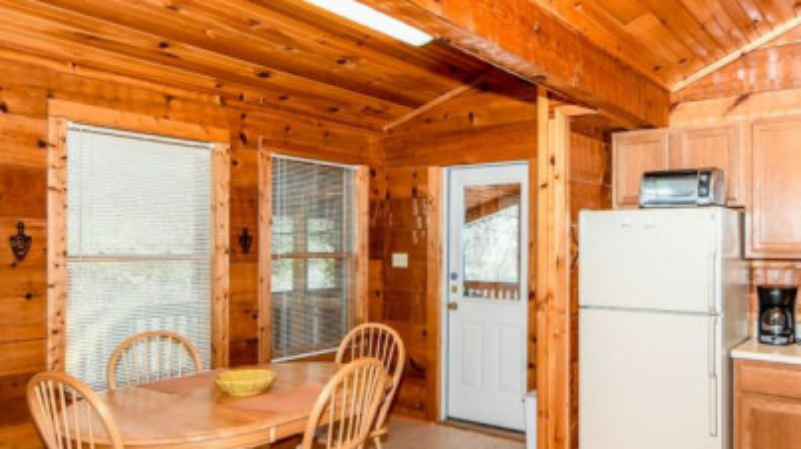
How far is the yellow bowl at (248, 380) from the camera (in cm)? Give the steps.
Edges: (214, 383), (275, 378)
Actual size ≈ 27.6 cm
Size in the image = sqrt((275 - 214)^2 + (383 - 378)^2) = 61 px
Focal length ≈ 630 px
Distance = focal length * actual size / size in the image = 630 * 27.6 / 61 = 285.0 cm
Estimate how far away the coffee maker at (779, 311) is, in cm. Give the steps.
Edges: (776, 284), (776, 346)
Actual size ≈ 31.9 cm
Size in the image = 346 - 284 = 62 px
Distance = focal length * actual size / size in the image = 630 * 31.9 / 62 = 324.1 cm
